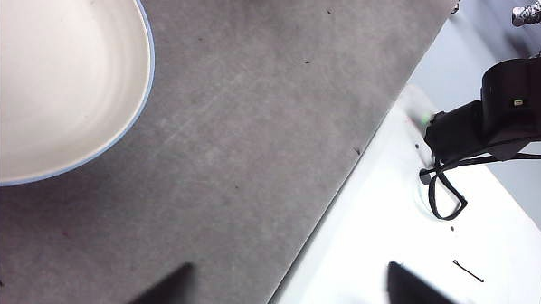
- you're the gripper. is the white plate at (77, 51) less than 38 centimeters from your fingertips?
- Yes
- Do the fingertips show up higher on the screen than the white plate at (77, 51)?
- No
